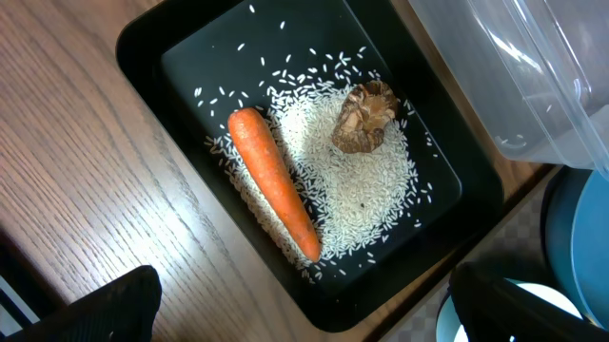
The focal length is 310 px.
the carrot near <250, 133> range from camera:
22.5 cm
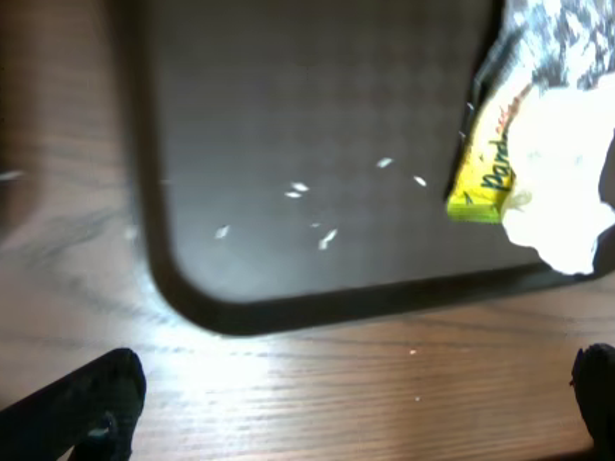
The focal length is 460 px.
the black tray near <299, 55> range from camera:
20.4 cm
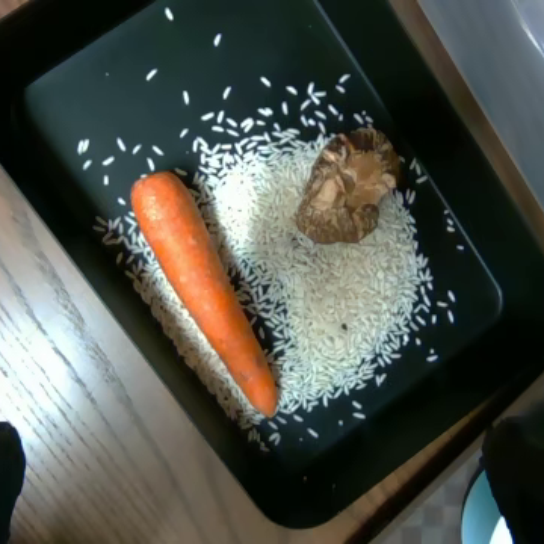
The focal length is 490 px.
the black tray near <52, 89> range from camera:
24.5 cm
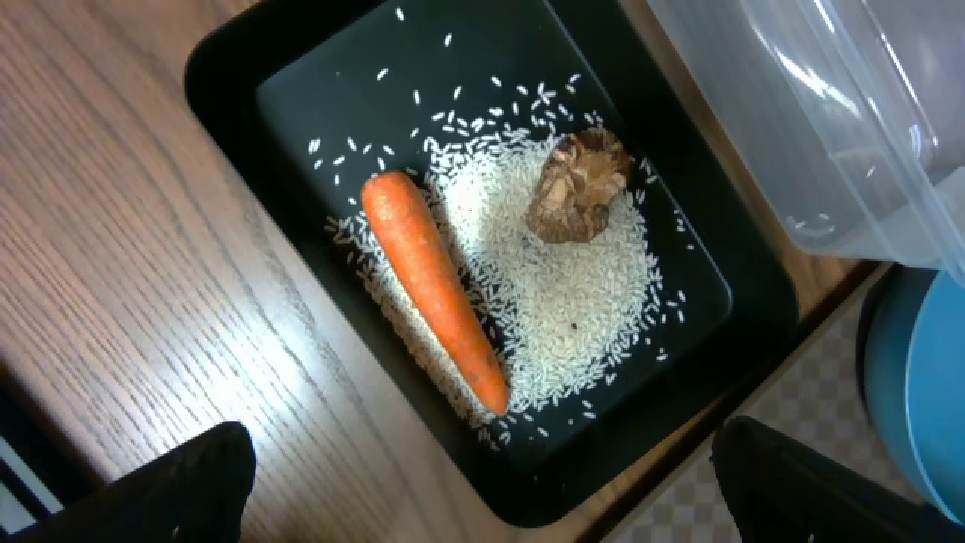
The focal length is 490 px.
the small pale blue bowl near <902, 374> range from camera:
25.0 cm
